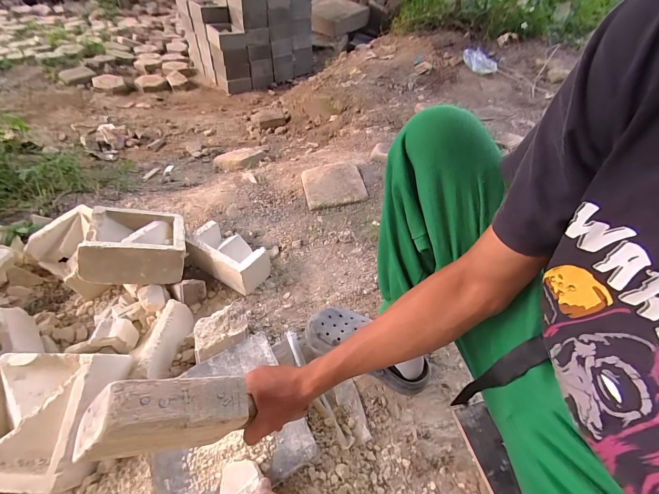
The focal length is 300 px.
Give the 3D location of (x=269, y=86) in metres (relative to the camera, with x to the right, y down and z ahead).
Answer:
(-0.482, -1.296, 2.431)

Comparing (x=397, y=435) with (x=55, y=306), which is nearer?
(x=397, y=435)

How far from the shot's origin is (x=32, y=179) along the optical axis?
0.976 meters

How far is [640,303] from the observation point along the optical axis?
0.217m

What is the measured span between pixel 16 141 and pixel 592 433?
1.986 m

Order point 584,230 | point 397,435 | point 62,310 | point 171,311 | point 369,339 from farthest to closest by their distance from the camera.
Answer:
point 62,310
point 171,311
point 397,435
point 369,339
point 584,230

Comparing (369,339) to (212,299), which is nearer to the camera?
(369,339)

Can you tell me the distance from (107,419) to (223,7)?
7.956 feet

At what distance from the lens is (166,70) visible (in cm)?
216.0

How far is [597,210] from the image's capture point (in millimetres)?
228

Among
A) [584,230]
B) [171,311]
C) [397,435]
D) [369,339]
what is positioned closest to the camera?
[584,230]

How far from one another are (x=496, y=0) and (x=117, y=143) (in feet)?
8.107

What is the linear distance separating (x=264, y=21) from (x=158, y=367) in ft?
7.739

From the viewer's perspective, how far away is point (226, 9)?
1.946 meters

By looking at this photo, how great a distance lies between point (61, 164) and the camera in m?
1.016

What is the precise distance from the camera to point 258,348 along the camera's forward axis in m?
0.605

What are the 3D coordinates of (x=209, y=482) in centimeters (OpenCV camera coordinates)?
(-18.3, 36.0, 46.1)

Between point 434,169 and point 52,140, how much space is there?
182.5cm

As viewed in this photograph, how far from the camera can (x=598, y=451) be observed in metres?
0.238

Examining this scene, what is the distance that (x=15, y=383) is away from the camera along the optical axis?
1.704 ft

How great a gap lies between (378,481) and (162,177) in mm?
1423

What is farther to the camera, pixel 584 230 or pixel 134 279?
pixel 134 279

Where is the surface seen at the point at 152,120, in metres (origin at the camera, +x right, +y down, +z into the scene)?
(-1.100, -0.790, 1.873)
